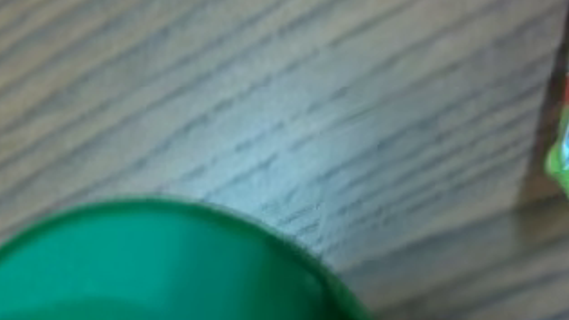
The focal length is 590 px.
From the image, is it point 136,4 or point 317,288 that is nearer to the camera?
point 317,288

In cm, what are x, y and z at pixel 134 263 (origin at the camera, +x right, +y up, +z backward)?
(-1.8, -1.2, -6.8)

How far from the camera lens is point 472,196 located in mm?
153

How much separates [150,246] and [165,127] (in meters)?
0.096

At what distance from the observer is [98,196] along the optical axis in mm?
157

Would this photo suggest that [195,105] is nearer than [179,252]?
No

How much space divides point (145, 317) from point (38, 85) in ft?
0.396

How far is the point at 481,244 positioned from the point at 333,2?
74 millimetres

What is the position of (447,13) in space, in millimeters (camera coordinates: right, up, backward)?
(42, 38, -163)

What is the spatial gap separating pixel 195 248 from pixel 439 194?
98 millimetres

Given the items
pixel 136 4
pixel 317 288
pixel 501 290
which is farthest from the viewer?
pixel 136 4

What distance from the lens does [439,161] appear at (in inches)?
6.11

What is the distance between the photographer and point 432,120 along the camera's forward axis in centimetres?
15.7

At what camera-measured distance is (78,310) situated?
6.7 centimetres

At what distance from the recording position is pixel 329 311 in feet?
0.218

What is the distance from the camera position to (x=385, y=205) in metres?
0.154

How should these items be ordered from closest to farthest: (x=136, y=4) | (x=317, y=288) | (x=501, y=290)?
(x=317, y=288), (x=501, y=290), (x=136, y=4)

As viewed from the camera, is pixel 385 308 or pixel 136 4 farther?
pixel 136 4

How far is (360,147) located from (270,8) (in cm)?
4.7

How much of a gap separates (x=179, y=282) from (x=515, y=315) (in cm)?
10.6

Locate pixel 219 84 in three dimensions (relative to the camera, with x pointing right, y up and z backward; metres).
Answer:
(-0.018, 0.021, -0.162)

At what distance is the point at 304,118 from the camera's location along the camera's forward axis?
0.159 metres

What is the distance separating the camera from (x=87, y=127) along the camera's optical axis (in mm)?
162
